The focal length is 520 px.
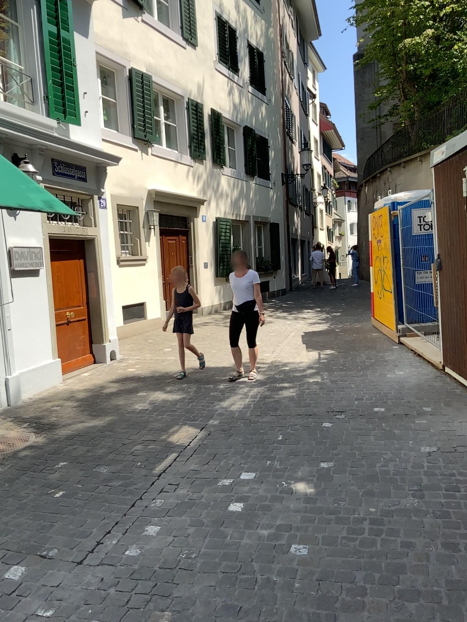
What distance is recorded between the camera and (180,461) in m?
4.01

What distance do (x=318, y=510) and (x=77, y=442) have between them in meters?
2.37

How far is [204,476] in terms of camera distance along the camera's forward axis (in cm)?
372

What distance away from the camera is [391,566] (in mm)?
2500

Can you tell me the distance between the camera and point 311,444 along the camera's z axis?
13.6 feet

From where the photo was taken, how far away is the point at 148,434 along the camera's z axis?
4641 mm

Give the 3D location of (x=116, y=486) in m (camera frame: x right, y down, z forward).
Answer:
(-0.83, 1.24, 3.65)

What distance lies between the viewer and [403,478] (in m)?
3.38

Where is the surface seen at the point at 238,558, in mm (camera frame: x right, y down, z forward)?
(20, 1283, 2666)

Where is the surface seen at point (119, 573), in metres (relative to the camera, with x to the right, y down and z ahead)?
(-0.58, 1.34, 2.63)

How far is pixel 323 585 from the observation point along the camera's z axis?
2.41m

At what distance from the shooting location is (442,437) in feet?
13.2

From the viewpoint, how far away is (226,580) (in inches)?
98.4

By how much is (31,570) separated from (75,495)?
826 millimetres
